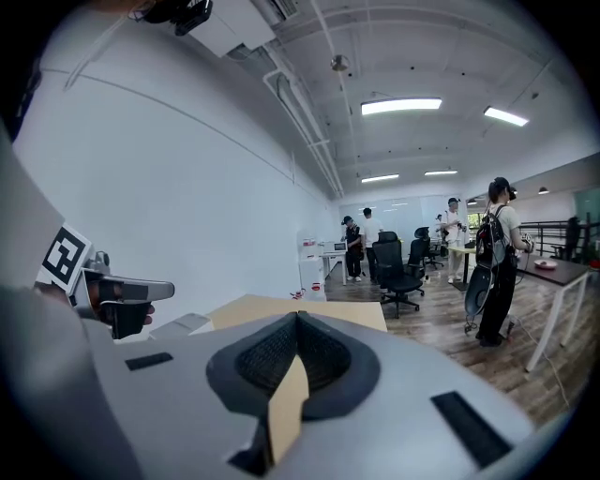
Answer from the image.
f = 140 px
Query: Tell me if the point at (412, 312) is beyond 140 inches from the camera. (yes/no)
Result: no
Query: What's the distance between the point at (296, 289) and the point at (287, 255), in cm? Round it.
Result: approx. 55 centimetres
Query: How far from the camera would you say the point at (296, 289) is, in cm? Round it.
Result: approx. 201 centimetres
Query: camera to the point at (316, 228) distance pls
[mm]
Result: approx. 3208 millimetres
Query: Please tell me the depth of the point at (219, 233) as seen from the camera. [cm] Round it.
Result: approx. 94 centimetres
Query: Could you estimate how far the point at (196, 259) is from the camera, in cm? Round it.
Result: approx. 76 centimetres
